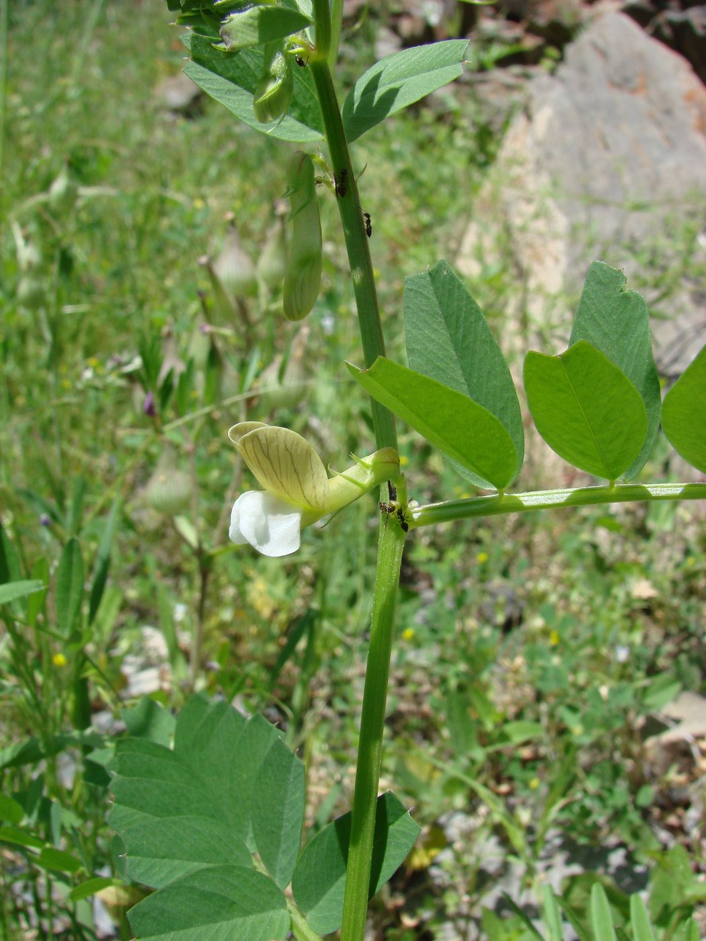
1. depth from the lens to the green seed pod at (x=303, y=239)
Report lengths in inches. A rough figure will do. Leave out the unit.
7
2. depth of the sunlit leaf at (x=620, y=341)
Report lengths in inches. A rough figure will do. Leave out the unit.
7
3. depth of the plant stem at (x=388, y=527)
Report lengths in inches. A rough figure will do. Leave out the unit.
7
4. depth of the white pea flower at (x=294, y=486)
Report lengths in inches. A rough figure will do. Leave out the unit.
6
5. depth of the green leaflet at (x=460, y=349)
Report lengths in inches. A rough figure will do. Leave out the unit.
7
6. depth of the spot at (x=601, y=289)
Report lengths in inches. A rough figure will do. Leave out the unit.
7
